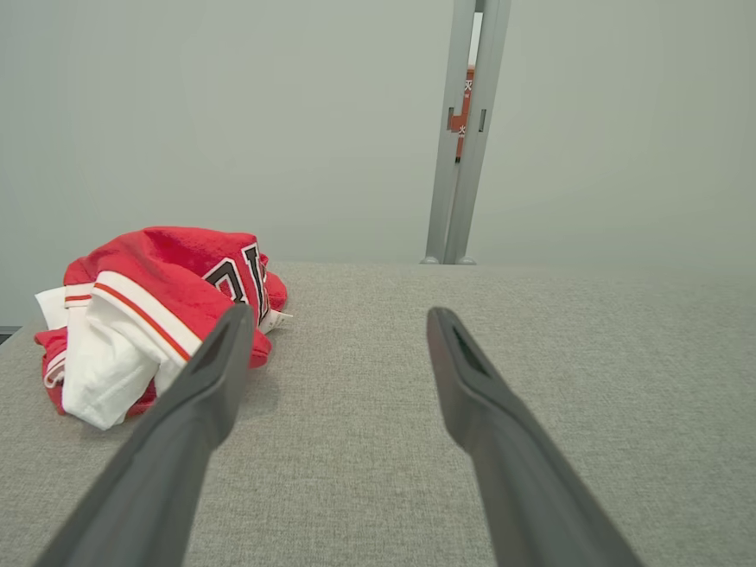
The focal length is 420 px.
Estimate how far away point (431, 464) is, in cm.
23.6
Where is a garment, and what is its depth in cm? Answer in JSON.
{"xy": [143, 299], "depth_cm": 25.1}
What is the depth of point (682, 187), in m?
0.72
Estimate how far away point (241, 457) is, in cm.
24.1
